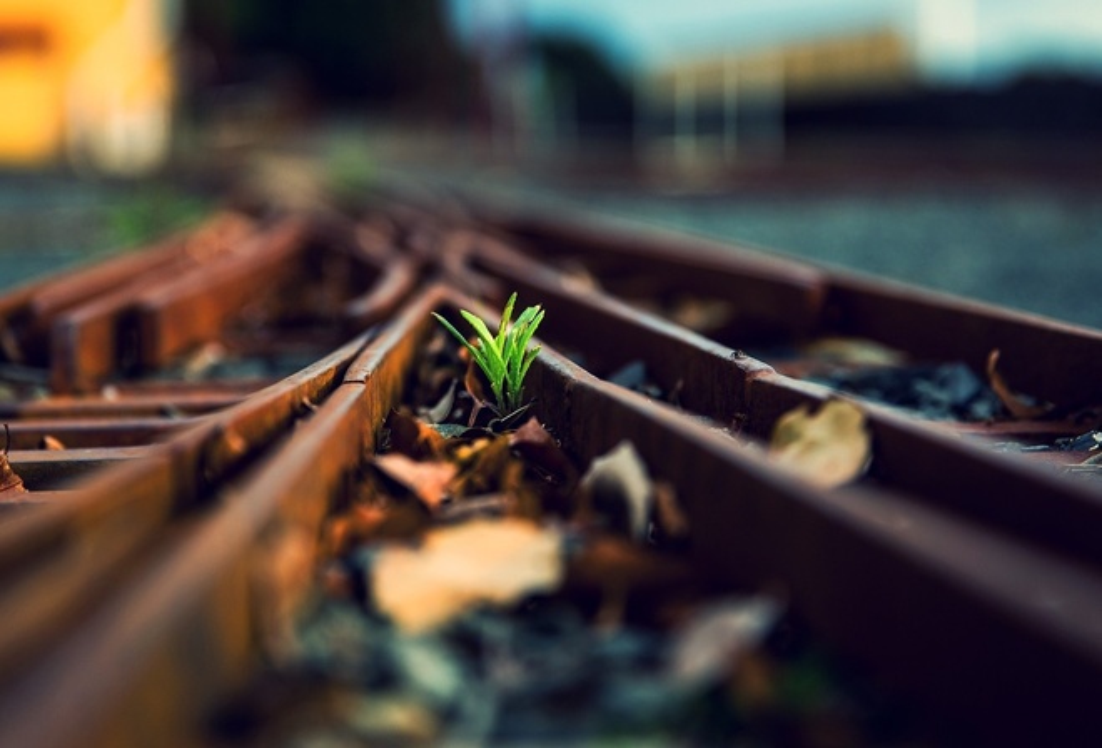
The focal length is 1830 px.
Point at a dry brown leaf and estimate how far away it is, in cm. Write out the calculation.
Pixel: (465, 571)
Endpoints: (373, 593), (560, 546)
Size in pixels = √((560 − 373)² + (593 − 546)²) = 193 px
Actual size ≈ 8.8 cm
Distance from the camera = focal length × actual size ÷ size in pixels = 1830 × 8.8 ÷ 193 = 83.4 cm
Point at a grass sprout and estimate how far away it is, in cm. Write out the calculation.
Pixel: (503, 351)
Endpoints: (510, 296), (515, 409)
Size in pixels = √((515 − 510)² + (409 − 296)²) = 113 px
Actual size ≈ 6.8 cm
Distance from the camera = focal length × actual size ÷ size in pixels = 1830 × 6.8 ÷ 113 = 110.1 cm
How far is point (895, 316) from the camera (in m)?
1.455
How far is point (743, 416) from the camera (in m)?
1.057
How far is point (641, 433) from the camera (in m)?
0.934
